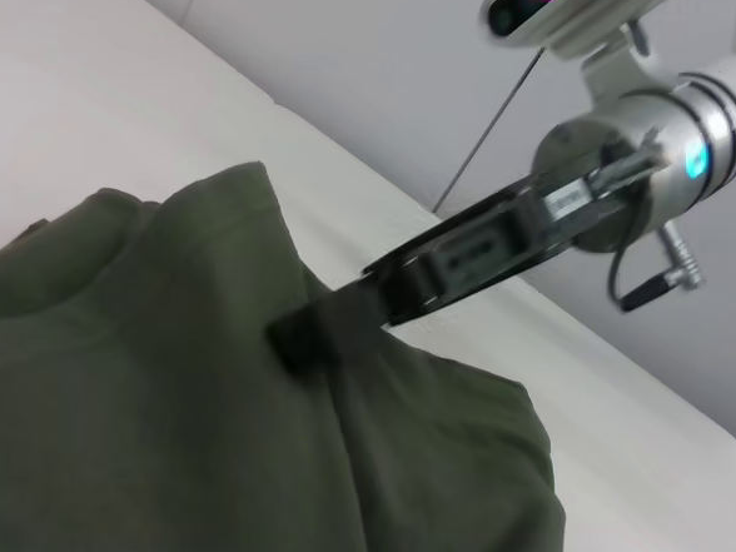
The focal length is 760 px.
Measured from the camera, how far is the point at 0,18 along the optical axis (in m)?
0.562

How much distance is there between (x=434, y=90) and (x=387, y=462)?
25.47 inches

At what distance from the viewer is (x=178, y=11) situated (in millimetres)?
935

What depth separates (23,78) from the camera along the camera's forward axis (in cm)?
48.7

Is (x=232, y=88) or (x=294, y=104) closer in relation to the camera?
(x=232, y=88)

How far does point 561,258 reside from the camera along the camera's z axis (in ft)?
2.679

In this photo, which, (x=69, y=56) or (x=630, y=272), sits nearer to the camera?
(x=69, y=56)

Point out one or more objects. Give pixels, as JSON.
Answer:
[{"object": "shirt", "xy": [167, 448]}]

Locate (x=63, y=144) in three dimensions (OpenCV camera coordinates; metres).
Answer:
(-0.172, -0.074, 0.434)

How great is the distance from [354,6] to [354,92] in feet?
0.301

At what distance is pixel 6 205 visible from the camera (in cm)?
34.2

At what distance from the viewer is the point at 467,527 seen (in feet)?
0.821

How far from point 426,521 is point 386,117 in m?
0.672

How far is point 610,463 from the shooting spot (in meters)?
0.494

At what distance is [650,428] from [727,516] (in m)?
0.089

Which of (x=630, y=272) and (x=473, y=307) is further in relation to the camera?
(x=630, y=272)

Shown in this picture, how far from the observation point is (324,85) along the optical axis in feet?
2.899

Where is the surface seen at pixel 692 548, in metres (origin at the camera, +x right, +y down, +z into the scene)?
(0.191, 0.161, 0.452)
